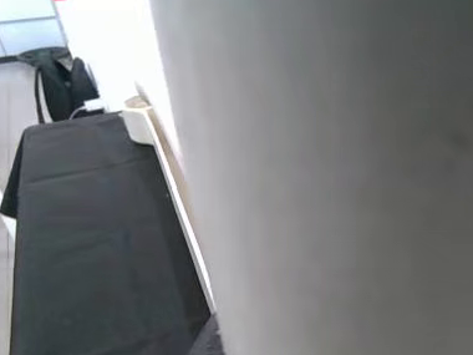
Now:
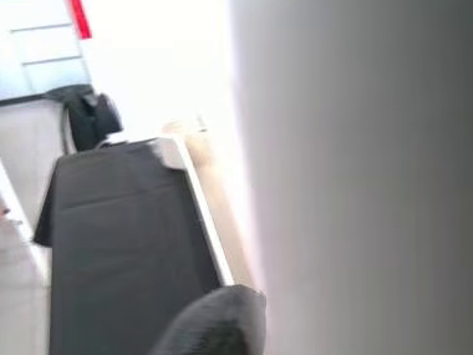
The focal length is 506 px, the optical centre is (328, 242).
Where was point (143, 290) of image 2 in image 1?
[108, 266]
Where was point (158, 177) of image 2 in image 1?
[128, 151]
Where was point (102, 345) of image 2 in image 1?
[65, 320]
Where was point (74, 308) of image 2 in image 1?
[38, 283]
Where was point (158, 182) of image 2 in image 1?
[127, 156]
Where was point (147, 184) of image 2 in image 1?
[116, 158]
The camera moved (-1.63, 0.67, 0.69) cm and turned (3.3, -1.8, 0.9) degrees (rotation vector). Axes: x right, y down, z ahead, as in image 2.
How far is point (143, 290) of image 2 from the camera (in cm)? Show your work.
Same point in image 1: (108, 266)
Lens distortion: small
Corrected for the turn = (108, 266) rotated by (-3.3, 1.8, -0.9) degrees = (126, 298)
Shift in x = 126 - 143 = -17 px
Pixels from centre = 126 - 328 = -202 px
Depth = (focal length * move right - pixels from centre * move ahead) / shift = (506 * (-1.63) - (-202) * 0.69) / (-17) = (-824.78 - (-139.38)) / (-17) = -685.4 / (-17) = 40.3 cm
